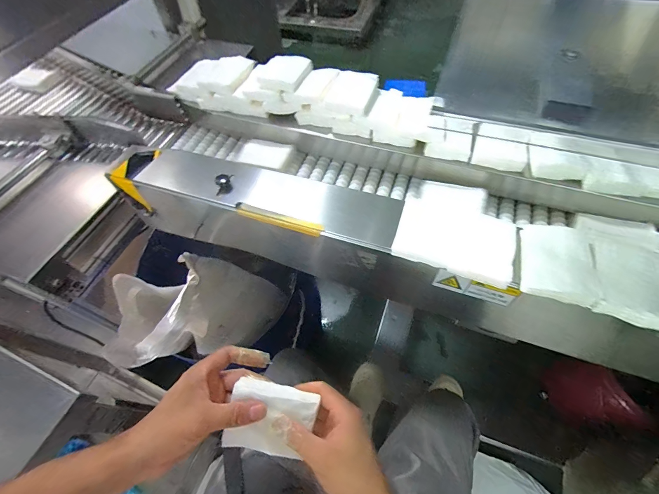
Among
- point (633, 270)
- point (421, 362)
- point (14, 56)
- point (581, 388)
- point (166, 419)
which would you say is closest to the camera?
point (166, 419)

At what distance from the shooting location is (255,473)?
0.49m

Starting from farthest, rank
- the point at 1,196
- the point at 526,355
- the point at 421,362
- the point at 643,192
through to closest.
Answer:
1. the point at 421,362
2. the point at 526,355
3. the point at 1,196
4. the point at 643,192

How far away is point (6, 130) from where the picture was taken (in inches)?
28.91

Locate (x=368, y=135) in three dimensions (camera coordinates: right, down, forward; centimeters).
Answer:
(6.9, -20.0, 56.0)

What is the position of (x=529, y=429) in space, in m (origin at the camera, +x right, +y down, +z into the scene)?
(0.640, 0.586, 1.002)

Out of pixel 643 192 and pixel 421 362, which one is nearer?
pixel 643 192

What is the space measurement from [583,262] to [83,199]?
92.1cm

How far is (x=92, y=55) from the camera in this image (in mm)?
814

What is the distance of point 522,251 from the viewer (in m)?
0.41

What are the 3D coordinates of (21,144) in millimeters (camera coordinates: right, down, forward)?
(-694, -230, 706)

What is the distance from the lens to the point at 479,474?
1047mm

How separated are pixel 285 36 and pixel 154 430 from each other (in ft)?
9.27

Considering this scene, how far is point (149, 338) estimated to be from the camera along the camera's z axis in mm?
670

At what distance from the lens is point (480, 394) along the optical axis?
1143 mm

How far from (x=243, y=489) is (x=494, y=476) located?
37.22 inches

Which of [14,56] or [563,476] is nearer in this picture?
[14,56]

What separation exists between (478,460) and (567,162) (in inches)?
41.13

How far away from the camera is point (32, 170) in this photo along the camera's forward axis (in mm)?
606

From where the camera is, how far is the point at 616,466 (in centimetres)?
80.9

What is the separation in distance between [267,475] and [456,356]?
94.8 cm

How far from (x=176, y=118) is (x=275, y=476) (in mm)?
756

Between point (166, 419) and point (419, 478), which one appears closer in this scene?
point (166, 419)
